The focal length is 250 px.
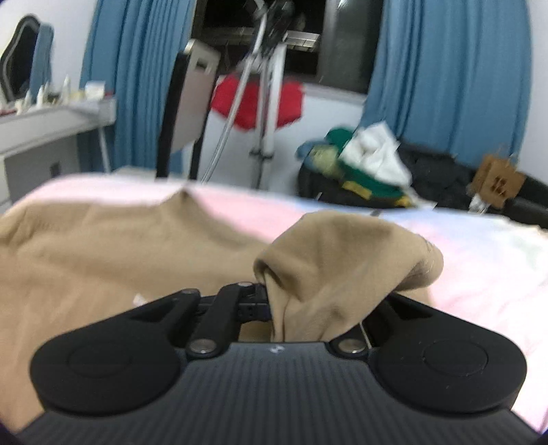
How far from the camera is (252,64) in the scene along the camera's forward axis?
0.806 meters

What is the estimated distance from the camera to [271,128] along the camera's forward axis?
0.851 m

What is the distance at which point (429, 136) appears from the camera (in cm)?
130.3

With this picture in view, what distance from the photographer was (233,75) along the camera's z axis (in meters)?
0.993

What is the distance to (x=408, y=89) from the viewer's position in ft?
3.846

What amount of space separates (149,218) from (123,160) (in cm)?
153.7

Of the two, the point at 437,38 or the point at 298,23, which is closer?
the point at 298,23

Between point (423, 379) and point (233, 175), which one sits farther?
point (233, 175)

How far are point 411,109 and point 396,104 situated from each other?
0.106 meters

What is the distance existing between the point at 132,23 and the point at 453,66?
6.790ft

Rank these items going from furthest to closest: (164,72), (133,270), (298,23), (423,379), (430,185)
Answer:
(164,72)
(430,185)
(298,23)
(133,270)
(423,379)

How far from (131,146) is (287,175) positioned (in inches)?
41.13

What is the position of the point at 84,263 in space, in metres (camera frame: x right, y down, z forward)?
(-0.182, 0.046, 0.185)

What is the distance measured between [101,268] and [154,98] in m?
1.486

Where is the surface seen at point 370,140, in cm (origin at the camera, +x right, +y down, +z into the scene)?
(38.1, -31.0, 97.7)

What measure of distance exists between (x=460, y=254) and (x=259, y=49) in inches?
35.23

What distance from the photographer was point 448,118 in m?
1.244

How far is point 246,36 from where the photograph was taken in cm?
155.1

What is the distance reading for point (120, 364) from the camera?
43 millimetres

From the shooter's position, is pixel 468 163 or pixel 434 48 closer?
pixel 434 48

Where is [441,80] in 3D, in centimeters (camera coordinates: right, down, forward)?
(97.7, -80.4, 113.9)

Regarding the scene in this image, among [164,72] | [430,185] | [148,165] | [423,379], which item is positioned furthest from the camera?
[148,165]

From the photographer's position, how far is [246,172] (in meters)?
1.438
